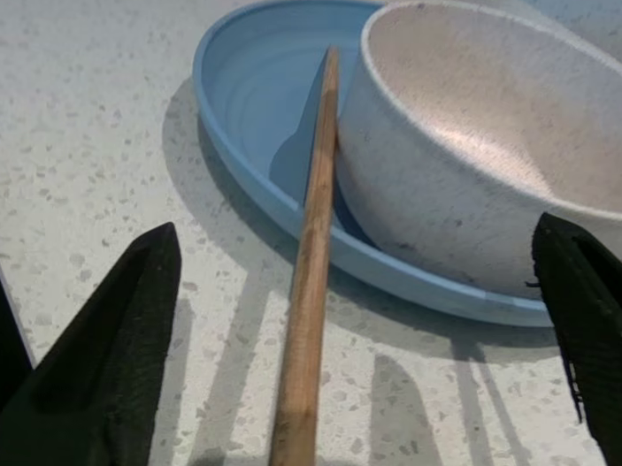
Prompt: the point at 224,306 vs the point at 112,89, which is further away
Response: the point at 112,89

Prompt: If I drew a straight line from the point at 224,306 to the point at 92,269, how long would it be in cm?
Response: 4 cm

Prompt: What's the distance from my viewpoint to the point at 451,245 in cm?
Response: 16 cm

